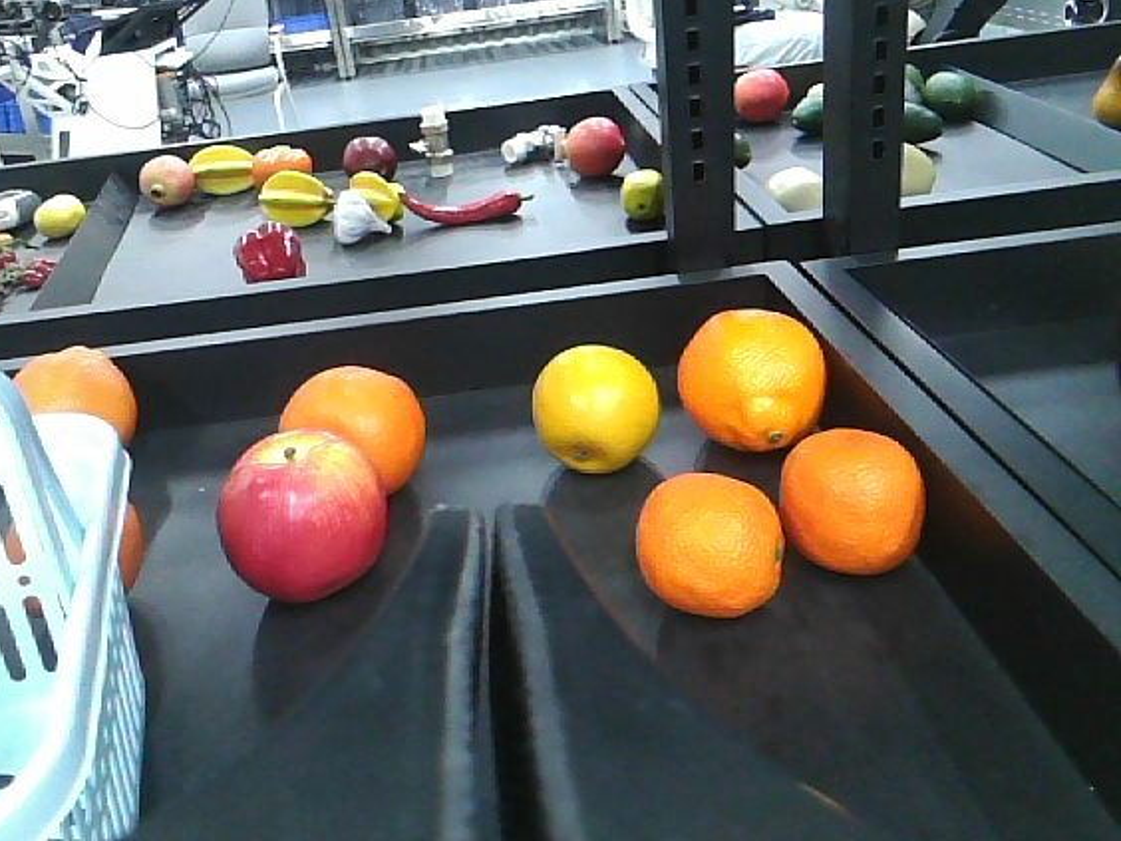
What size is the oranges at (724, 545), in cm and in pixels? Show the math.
True span ≈ 7.2 cm
Edges: (637, 545), (784, 545)
Span in pixels = 784 − 637 = 147 px
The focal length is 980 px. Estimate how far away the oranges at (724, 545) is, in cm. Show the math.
Depth = focal length × true span ÷ span in pixels = 980 × 7.2 ÷ 147 = 48.0 cm
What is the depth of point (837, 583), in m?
0.524
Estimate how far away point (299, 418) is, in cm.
63.3
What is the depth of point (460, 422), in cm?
75.2
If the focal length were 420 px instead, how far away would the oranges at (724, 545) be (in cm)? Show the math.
Depth = focal length × true span ÷ span in pixels = 420 × 7.2 ÷ 147 = 20.6 cm
